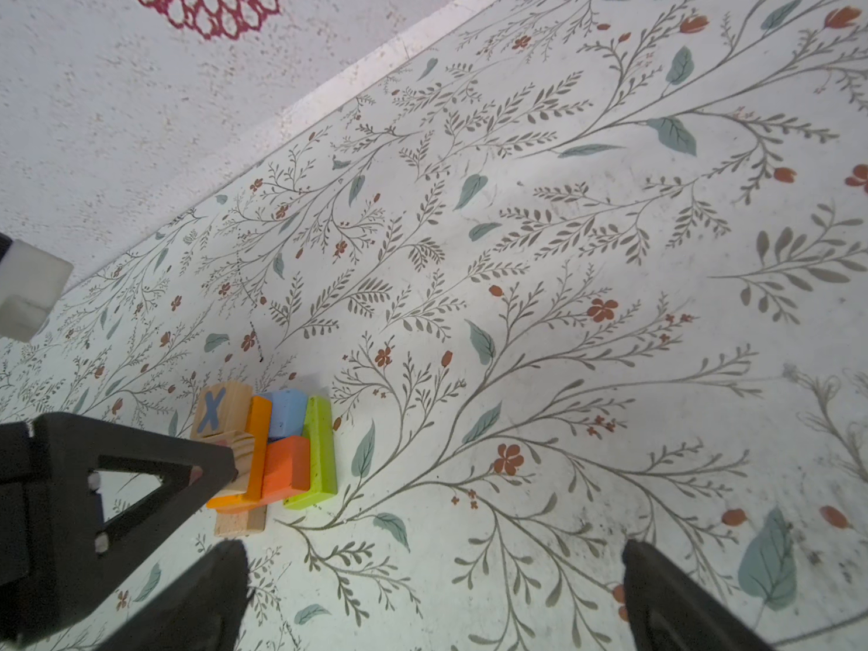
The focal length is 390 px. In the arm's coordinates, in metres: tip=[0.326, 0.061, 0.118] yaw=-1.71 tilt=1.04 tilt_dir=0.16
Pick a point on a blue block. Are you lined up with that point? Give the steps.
Blue block: at (290, 400)
Spot straight below the gripper: (539, 566)
Gap right in the image ≈ -0.136 m
Gap up in the image ≈ 0.087 m
Image right, in the arm's axes = (cos(yaw), sin(yaw)) = (cos(-1.71), sin(-1.71)) = (-0.139, -0.990)
Image up, in the arm's axes = (-sin(yaw), cos(yaw)) = (0.990, -0.139)
Move = gap right × image right + gap up × image up = -0.136 × (-0.139, -0.990) + 0.087 × (0.990, -0.139) = (0.105, 0.123) m
Target = tip + move = (0.326, 0.061) + (0.105, 0.123) = (0.431, 0.184) m
Length of the move = √(0.105² + 0.123²) = 0.162 m
Lined up (within 0.02 m)? 0.162 ≥ 0.02, so no
